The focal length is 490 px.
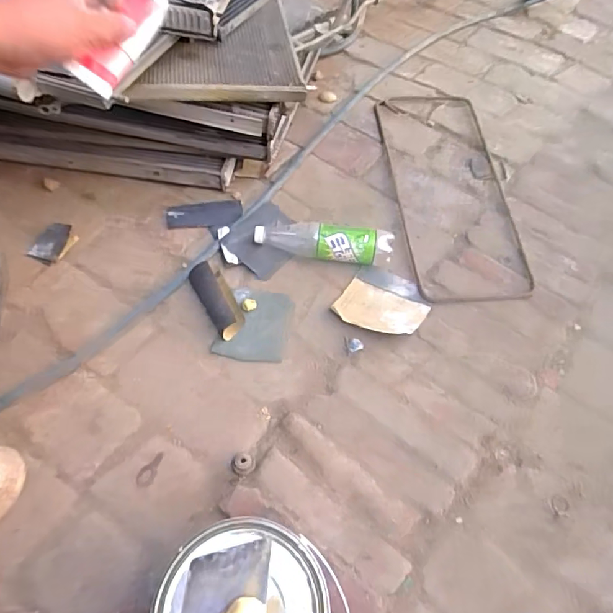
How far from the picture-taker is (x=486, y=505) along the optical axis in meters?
0.636

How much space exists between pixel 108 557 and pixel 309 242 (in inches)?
21.73

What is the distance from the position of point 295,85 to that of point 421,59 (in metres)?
0.602

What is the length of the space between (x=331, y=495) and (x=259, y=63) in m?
0.673

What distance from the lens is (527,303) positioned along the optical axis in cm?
81.2

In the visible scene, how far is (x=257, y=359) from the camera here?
2.447 ft

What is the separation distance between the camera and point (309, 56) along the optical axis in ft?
3.287

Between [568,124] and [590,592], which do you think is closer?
[590,592]

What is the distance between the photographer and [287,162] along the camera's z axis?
99.2cm

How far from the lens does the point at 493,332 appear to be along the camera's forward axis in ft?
2.571

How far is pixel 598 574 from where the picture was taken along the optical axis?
0.599 meters

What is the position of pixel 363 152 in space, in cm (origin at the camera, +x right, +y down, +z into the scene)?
(11.9, -31.9, 100.9)

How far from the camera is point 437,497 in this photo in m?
0.635

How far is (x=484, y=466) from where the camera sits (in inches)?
26.08

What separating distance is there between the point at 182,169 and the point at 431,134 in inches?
21.05

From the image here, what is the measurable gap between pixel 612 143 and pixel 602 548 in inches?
33.59

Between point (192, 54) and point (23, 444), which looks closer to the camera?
point (23, 444)

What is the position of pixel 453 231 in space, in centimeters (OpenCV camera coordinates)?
(27.4, -14.0, 90.6)

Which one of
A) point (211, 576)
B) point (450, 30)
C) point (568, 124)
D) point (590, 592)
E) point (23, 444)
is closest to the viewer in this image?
point (211, 576)

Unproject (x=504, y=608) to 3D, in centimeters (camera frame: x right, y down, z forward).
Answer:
(23.5, 35.9, 57.5)

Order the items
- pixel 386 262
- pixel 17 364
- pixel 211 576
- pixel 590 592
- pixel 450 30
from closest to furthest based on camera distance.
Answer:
1. pixel 211 576
2. pixel 590 592
3. pixel 17 364
4. pixel 386 262
5. pixel 450 30

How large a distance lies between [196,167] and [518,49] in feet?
2.988

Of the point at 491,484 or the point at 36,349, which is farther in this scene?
the point at 36,349
